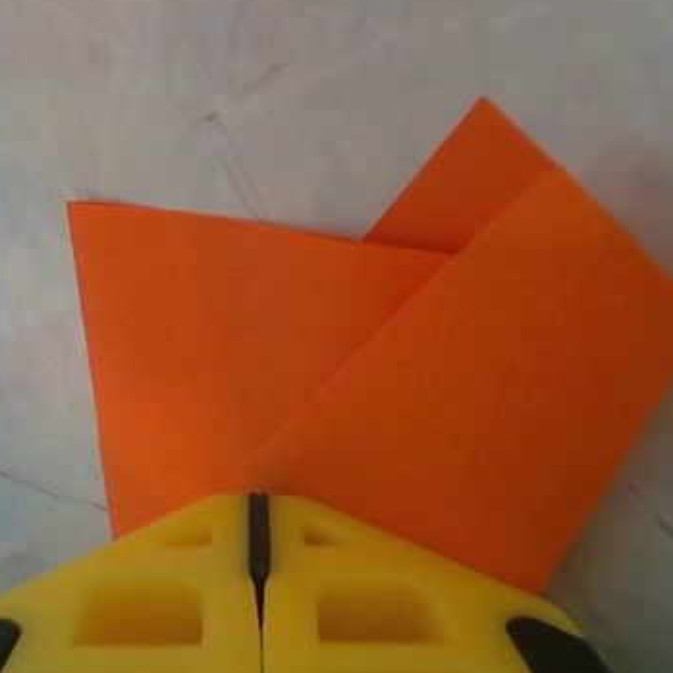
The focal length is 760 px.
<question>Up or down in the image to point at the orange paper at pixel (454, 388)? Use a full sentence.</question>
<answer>In the wrist camera image, pointing straight at the orange paper at pixel (454, 388) requires the gripper to move up.</answer>
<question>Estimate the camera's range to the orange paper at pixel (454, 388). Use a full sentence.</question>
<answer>The image puts the orange paper at pixel (454, 388) at a depth of 0.068 meters.</answer>
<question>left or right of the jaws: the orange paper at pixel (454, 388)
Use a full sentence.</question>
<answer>To reach the orange paper at pixel (454, 388), the hand has to go right.</answer>
